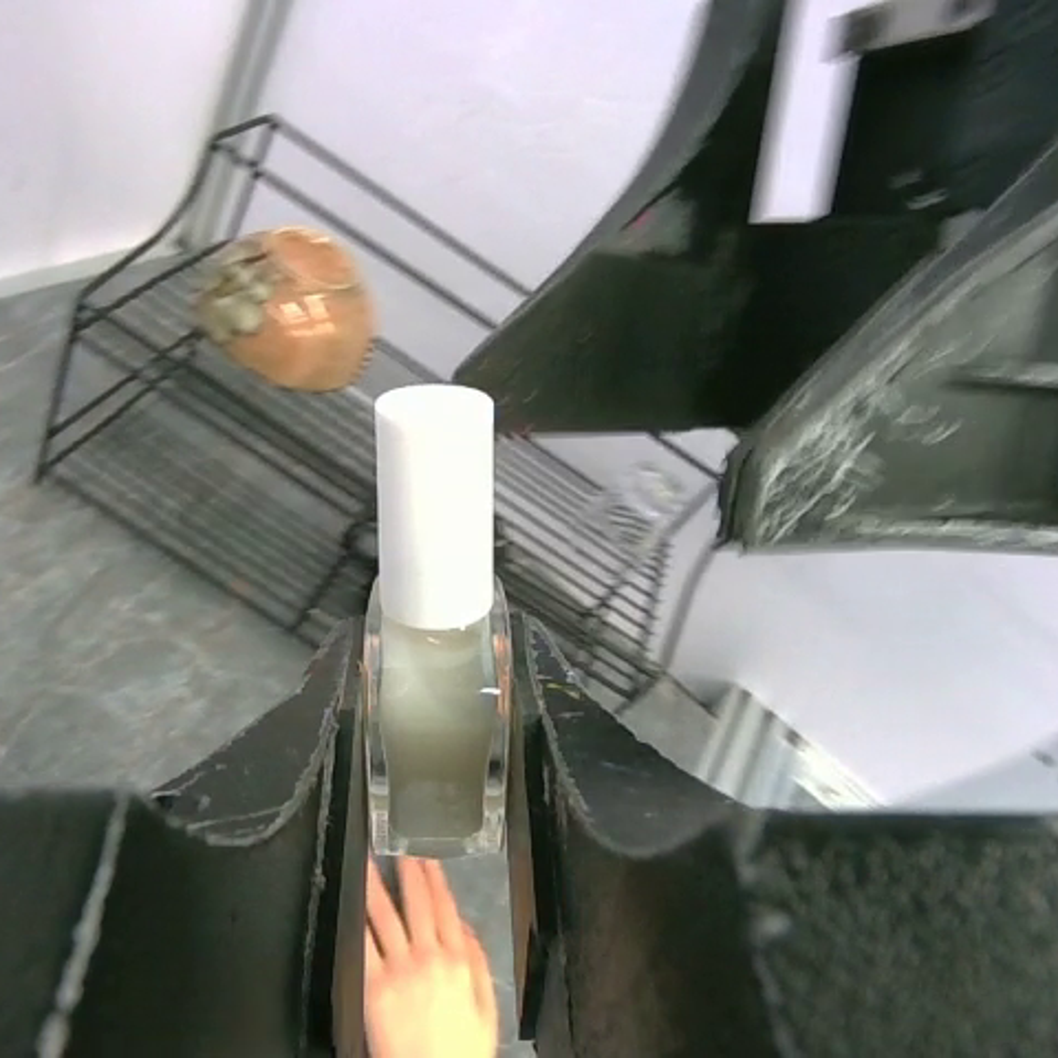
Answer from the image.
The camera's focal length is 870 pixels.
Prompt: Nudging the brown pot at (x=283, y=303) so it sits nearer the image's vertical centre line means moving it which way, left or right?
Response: right

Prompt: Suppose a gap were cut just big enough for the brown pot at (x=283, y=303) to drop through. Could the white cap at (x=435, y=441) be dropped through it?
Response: yes

